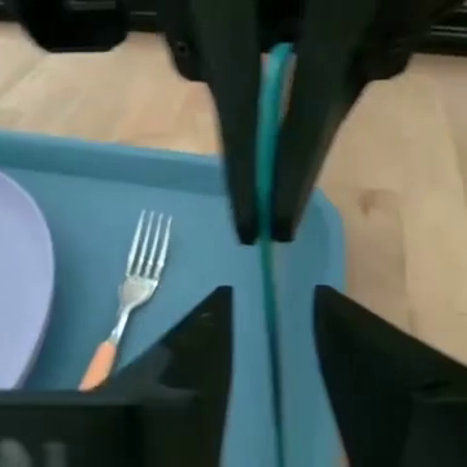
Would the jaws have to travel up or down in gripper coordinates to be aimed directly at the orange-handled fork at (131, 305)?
down
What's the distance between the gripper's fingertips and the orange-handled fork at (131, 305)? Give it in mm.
164 millimeters
